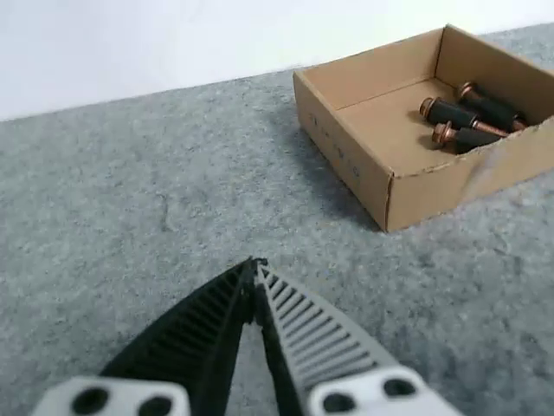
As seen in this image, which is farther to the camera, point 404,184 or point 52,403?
point 404,184

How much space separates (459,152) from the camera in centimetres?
29.1

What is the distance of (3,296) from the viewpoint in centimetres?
26.6

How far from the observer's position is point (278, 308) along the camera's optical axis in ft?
0.32

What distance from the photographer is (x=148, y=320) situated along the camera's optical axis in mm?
234

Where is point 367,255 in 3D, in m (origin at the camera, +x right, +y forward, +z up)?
(0.056, 0.243, -0.029)

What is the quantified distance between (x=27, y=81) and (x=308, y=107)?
327 millimetres

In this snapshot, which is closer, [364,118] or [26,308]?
[26,308]

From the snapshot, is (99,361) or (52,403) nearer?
(52,403)

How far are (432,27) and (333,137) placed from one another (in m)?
0.24

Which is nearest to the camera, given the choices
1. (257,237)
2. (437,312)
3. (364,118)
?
(437,312)

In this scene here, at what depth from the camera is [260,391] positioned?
0.640ft

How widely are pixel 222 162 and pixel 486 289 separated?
218 millimetres

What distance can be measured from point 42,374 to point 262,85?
322mm

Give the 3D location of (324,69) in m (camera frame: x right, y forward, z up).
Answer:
(0.039, 0.326, 0.115)

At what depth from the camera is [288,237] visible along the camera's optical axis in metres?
0.26

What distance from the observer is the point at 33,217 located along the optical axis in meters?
0.32

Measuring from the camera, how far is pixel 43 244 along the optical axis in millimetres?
296

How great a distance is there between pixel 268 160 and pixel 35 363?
0.21m

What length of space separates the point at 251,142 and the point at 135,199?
110 mm

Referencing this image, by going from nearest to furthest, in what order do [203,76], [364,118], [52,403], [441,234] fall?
[52,403]
[441,234]
[364,118]
[203,76]

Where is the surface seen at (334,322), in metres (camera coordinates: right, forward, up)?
(0.013, 0.092, -0.027)

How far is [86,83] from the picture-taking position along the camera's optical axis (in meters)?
0.44
